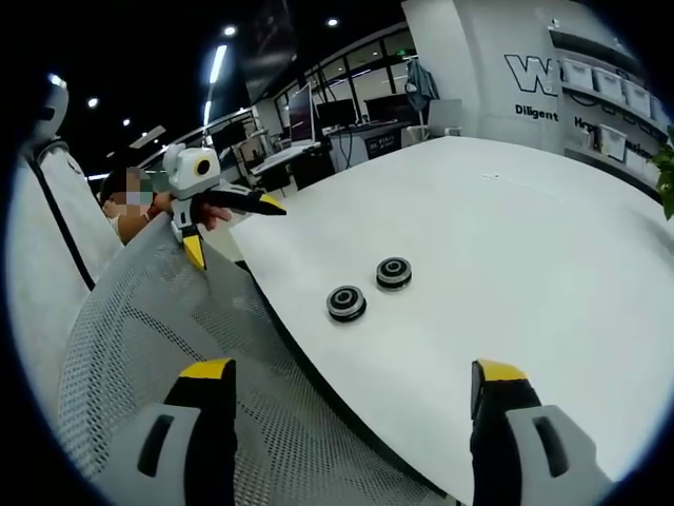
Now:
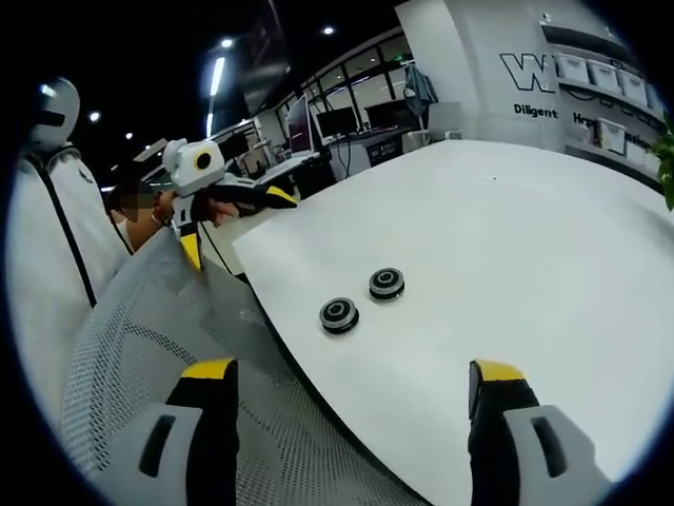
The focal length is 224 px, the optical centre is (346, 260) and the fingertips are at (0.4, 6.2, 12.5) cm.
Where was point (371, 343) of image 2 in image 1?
[377, 333]
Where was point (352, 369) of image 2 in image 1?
[360, 358]
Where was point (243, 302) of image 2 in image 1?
[242, 288]
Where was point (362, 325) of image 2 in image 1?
[369, 314]
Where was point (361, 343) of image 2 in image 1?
[368, 332]
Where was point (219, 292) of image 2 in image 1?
[217, 281]
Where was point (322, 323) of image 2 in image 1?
[329, 310]
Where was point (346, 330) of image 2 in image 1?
[353, 318]
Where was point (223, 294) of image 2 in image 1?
[222, 283]
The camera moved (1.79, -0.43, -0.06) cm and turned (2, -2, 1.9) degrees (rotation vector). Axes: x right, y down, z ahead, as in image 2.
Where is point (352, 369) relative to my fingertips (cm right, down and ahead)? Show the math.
Same point in image 1: (360, 358)
Lens distortion: small
Without the rotation = (360, 358) rotated by (-2, 2, -1.9) degrees = (372, 367)
Disparity in x = 372 - 352 = 20 px
Pixels from centre = 372 - 346 = 26 px
Depth = (focal length * move right - pixels from centre * move ahead) / disparity = (224 * 1.79 - 26 * (-0.06)) / 20 = (400.96 - (-1.56)) / 20 = 402.52 / 20 = 20.1 cm
Right of the camera ~ 0.6 cm
Down from the camera ~ 10.7 cm
From the fingertips = (right, down, depth) - fingertips = (0.6, 10.7, 20.1) - (0.4, 6.2, 12.5) = (0.2, 4.5, 7.6) cm
Is that point where the fingertips would close? no
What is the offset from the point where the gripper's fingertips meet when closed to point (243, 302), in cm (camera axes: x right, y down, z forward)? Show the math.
Same point in image 1: (242, 288)
Lens distortion: too large to triangulate
Depth by eye ~ 32.8 cm
Right of the camera ~ -16.5 cm
Down from the camera ~ 6.7 cm
From the fingertips = (right, down, depth) - fingertips = (-16.5, 6.7, 32.8) - (0.4, 6.2, 12.5) = (-16.9, 0.5, 20.3) cm
Is that point where the fingertips would close? no
